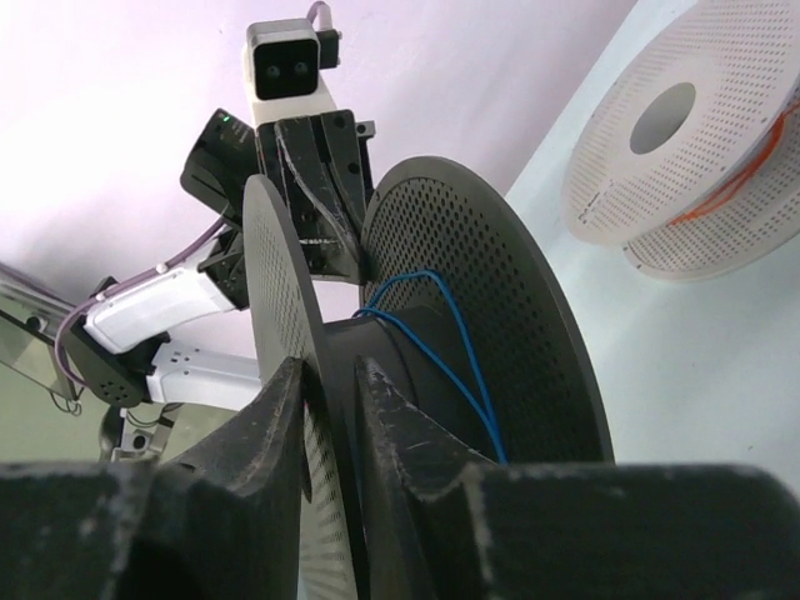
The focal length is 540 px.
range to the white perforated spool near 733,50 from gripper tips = 364 mm
